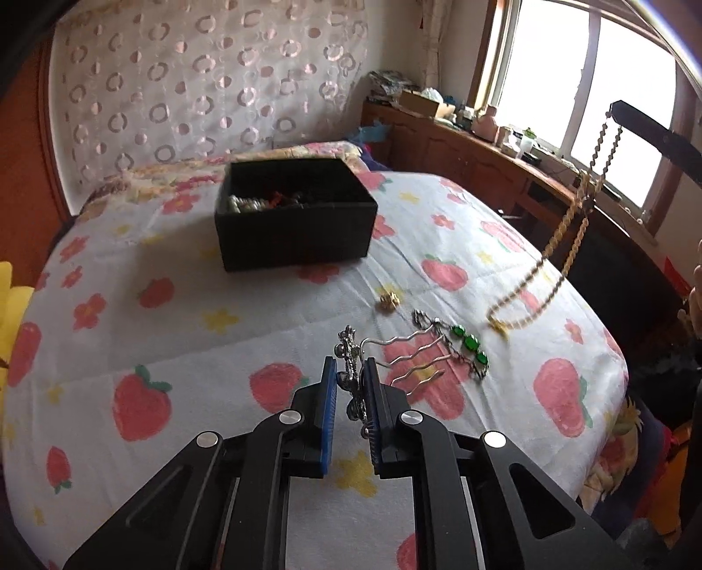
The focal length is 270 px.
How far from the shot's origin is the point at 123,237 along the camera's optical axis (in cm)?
22.5

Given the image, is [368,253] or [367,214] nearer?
[367,214]

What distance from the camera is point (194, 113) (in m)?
1.279

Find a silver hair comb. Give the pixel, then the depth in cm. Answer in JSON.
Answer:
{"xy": [397, 358], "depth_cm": 17.8}

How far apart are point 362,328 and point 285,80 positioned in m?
2.043

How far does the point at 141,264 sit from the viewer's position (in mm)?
201

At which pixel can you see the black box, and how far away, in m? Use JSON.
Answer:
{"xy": [295, 215], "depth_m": 0.188}

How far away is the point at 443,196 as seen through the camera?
1.284 feet

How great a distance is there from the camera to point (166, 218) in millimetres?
256

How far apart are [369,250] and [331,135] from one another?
6.819ft

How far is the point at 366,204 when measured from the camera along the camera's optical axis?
20.1 cm

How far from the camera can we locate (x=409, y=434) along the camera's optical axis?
71 mm

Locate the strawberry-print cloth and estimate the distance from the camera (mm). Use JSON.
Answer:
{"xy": [145, 307], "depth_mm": 172}

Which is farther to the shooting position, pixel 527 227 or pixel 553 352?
pixel 527 227

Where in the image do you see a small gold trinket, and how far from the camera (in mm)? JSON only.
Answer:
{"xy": [388, 301], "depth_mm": 207}

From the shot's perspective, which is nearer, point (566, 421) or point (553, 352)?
point (566, 421)

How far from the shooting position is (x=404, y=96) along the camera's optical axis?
146.5 centimetres

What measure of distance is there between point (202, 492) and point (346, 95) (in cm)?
231.2

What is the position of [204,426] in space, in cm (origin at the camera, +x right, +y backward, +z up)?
(-8.3, -12.5, -7.3)

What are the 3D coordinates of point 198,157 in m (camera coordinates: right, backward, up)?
(-1.098, -1.535, 1.018)

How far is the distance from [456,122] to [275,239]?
186.2 cm
